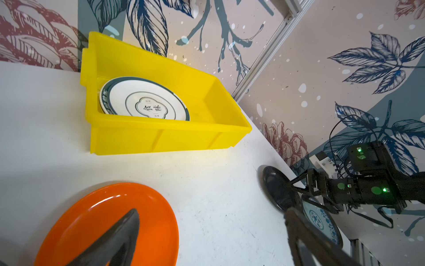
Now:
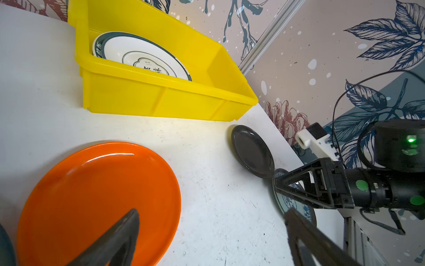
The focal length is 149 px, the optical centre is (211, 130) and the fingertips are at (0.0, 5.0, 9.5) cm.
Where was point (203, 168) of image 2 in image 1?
[200, 199]
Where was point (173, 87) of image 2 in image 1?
[171, 128]
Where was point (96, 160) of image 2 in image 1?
[101, 203]
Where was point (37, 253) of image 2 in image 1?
out of view
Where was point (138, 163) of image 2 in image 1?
[137, 203]
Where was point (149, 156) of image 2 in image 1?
[148, 194]
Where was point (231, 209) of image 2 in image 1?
[229, 241]
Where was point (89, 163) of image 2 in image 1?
[95, 207]
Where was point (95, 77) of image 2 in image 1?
[102, 129]
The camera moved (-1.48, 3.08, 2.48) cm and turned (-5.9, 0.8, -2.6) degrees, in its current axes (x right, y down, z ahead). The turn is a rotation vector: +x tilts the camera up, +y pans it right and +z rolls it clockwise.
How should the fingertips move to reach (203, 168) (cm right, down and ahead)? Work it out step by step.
Same point in image 1: (200, 199)
Lens distortion: small, but non-square pixels can throw off triangulation
Depth ≈ 29.3 cm
Right of the camera ≈ -1.6 cm
Down from the camera ≈ 7.0 cm
From the fingertips = (right, down, depth) - fingertips = (-1.6, 7.0, 29.3) - (0.0, 5.0, 9.5) = (-1.6, 2.0, 19.8) cm
Would the fingertips close on that exact spot? no
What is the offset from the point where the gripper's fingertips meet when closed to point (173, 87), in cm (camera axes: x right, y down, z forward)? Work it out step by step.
Same point in image 1: (171, 128)
Lens distortion: small, but non-square pixels can throw off triangulation
Depth ≈ 23.5 cm
Right of the camera ≈ -5.9 cm
Down from the camera ≈ -6.3 cm
From the fingertips = (right, down, depth) - fingertips = (-5.9, -6.3, 23.5) - (0.0, 5.0, 9.5) = (-5.9, -11.3, 14.0) cm
Would the fingertips close on that exact spot? no
